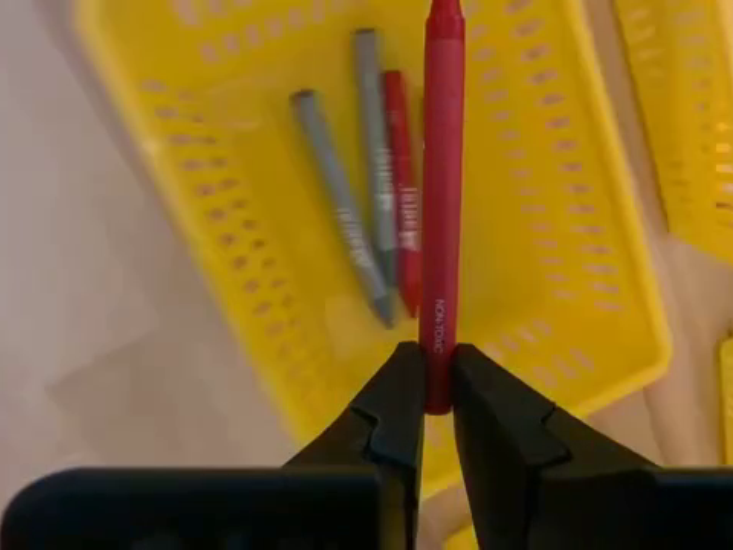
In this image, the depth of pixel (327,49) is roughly 16.7cm.
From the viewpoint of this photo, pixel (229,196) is 15.1cm away.
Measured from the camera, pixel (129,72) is 11.3cm away.
